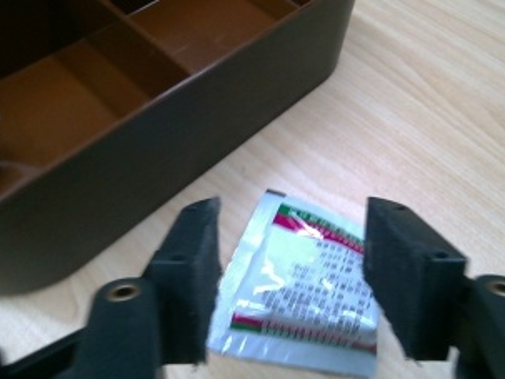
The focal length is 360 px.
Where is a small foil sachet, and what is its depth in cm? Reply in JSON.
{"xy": [302, 284], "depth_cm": 15.1}
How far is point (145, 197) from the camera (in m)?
0.164
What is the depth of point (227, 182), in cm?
19.0
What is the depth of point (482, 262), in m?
0.176
